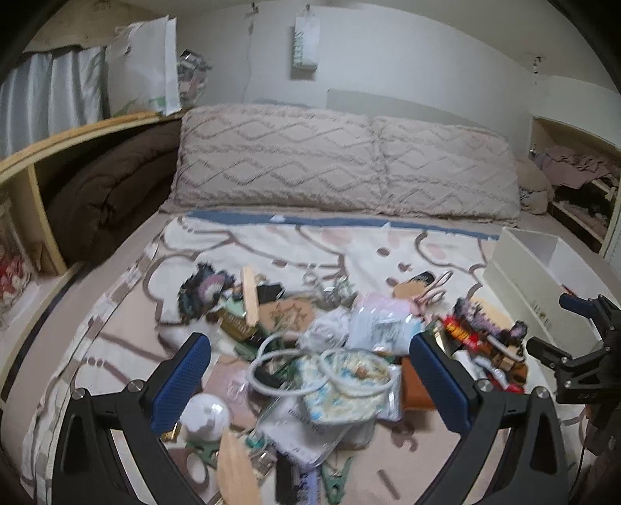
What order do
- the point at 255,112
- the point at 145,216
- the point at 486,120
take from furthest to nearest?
the point at 486,120, the point at 255,112, the point at 145,216

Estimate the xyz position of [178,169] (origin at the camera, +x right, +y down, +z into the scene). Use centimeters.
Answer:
(-39.7, -29.7, 60.9)

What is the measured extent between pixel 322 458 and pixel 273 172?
2.123 feet

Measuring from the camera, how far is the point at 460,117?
3.059 ft

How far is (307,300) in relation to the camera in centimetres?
33.5

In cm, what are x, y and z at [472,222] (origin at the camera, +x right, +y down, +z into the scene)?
(57.2, -15.7, 68.1)

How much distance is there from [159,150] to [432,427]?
810 millimetres

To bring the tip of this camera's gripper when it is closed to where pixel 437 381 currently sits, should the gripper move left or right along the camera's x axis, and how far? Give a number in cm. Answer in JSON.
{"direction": "right", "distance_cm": 5.2}

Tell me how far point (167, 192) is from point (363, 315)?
66.3 cm

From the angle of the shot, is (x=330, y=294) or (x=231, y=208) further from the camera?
(x=231, y=208)

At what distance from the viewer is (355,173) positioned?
2.196 ft

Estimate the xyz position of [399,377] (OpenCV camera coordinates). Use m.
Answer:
(0.098, 0.119, 0.226)

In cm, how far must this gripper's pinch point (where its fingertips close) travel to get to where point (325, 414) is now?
9.1

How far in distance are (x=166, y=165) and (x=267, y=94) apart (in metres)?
0.71

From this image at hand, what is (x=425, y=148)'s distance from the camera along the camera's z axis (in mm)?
689

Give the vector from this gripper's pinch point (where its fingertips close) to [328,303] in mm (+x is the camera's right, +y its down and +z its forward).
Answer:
(28, 17, 204)

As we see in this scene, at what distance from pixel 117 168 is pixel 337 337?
556 millimetres

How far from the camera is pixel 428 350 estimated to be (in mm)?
89

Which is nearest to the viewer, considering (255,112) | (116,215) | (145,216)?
(116,215)

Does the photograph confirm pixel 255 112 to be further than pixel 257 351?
Yes

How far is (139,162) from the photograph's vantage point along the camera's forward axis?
44.2 centimetres

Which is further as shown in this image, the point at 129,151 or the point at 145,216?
the point at 145,216

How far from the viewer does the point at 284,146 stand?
0.63m

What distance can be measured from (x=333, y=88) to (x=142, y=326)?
121.0cm

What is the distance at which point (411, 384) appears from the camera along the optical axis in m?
0.20

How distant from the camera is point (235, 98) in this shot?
949mm

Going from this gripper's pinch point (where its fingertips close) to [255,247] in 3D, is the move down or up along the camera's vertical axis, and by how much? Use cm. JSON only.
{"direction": "up", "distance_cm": 7.3}
